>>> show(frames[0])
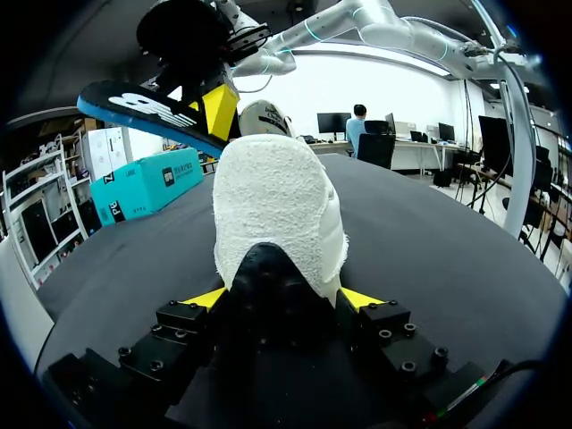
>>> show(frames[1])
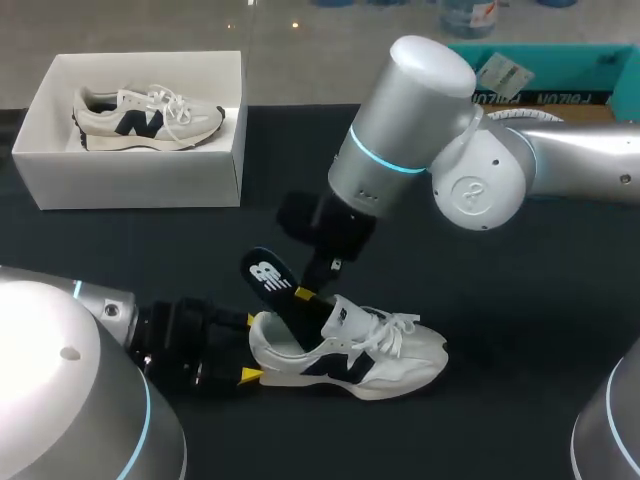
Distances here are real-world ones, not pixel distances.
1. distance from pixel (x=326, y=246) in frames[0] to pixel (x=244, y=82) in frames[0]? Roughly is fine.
138 inches
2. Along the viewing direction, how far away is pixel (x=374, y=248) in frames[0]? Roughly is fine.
7 inches
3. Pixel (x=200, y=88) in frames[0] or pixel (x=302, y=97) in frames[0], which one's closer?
Pixel (x=200, y=88) in frames[0]
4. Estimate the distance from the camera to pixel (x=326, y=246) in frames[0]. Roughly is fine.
3 inches
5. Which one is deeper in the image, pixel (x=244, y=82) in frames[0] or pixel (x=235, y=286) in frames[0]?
Pixel (x=244, y=82) in frames[0]
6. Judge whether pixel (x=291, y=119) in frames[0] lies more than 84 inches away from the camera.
Yes
